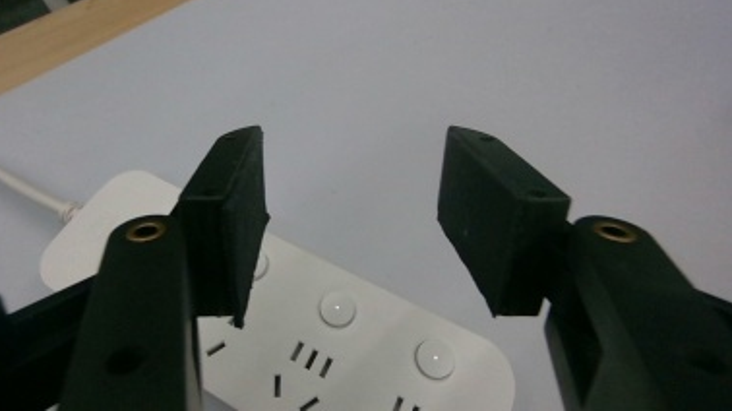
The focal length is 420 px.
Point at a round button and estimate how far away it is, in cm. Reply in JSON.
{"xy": [432, 355], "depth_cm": 16.3}
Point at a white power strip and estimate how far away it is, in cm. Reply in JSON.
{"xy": [339, 347], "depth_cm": 16.6}
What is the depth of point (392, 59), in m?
0.301
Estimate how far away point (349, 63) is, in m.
0.300
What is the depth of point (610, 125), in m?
0.264
